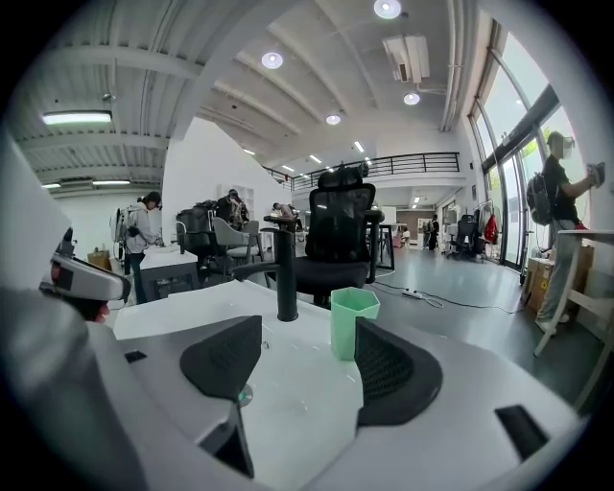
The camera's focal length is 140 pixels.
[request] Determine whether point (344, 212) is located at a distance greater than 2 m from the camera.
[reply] Nope
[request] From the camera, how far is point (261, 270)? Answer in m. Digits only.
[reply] 0.24
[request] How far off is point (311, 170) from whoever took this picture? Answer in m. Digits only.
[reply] 6.96
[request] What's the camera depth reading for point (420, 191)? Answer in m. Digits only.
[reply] 4.29
